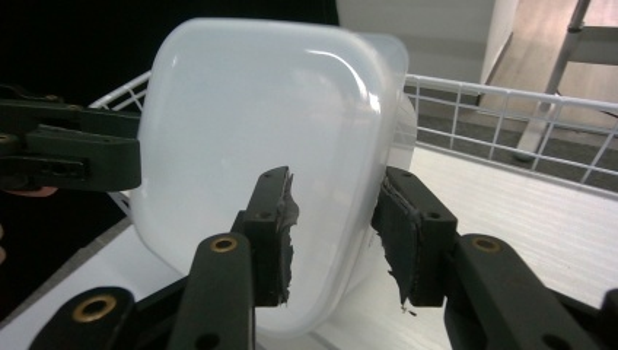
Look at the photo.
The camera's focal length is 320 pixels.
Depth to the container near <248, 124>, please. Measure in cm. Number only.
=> 16.5
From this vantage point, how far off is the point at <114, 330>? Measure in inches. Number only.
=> 1.9
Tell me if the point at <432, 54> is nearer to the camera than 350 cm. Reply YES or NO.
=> YES
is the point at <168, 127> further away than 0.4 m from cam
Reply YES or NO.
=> NO
